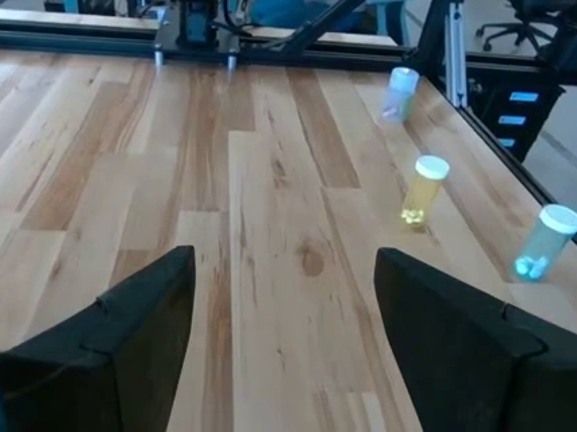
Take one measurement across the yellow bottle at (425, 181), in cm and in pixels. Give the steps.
Real span ≈ 6.7 cm
Edge pixels: (406, 223), (436, 157)
Span in pixels = √((436 - 406)² + (223 - 157)²) = 72 px
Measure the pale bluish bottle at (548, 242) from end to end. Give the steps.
Real span ≈ 6.8 cm
Edge pixels: (528, 280), (567, 207)
Span in pixels = √((567 - 528)² + (280 - 207)²) = 83 px
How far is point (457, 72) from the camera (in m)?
0.626
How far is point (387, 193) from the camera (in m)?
0.436
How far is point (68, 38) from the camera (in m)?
0.644
